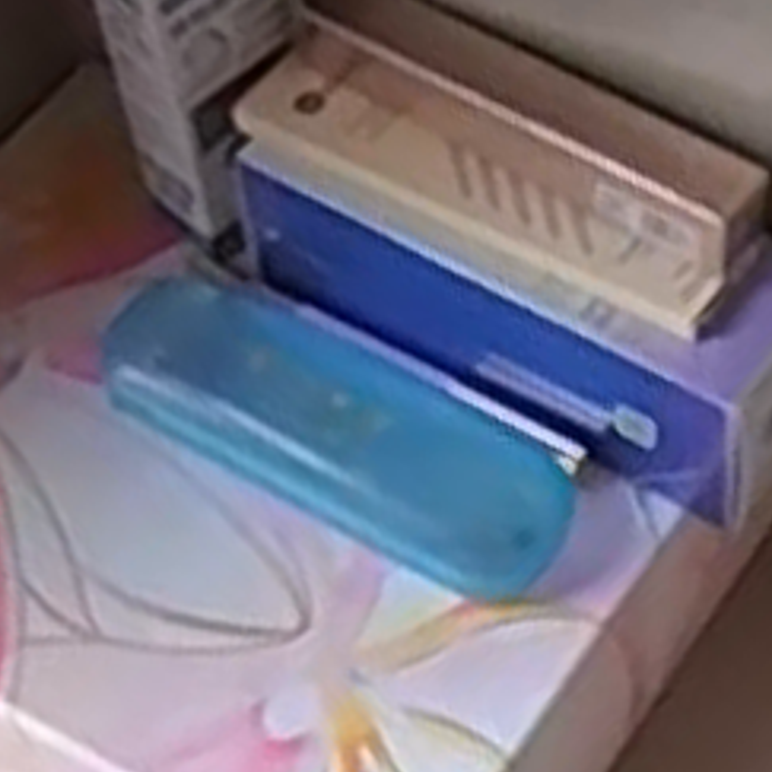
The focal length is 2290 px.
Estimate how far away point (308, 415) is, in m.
0.631
